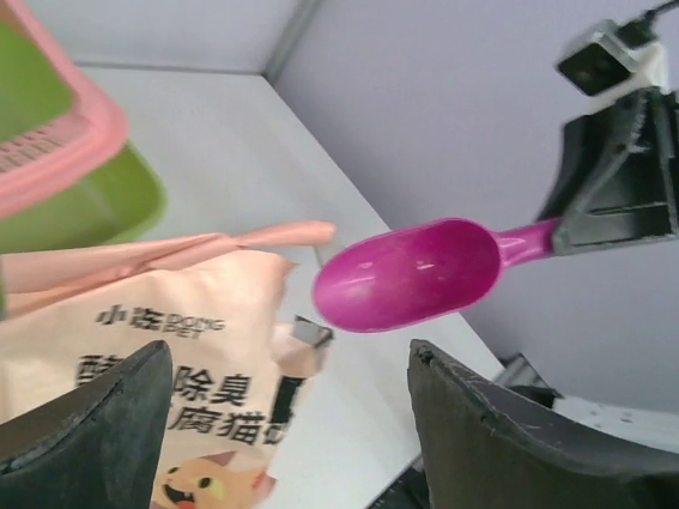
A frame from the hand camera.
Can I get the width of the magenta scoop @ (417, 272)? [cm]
5.6 cm
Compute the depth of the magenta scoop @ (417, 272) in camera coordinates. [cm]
31.4 cm
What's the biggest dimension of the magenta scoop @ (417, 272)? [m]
0.156 m
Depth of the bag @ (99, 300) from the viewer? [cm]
25.4 cm
